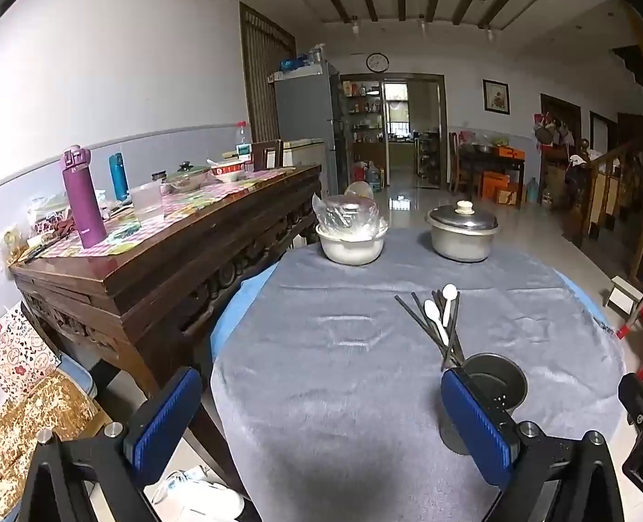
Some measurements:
The point at <456, 86> appears at a camera distance of 363 cm.
Looking through the camera, the point at <468, 177> is about 396 cm away.
The point at <517, 239> lies at roughly 235 cm from the camera.
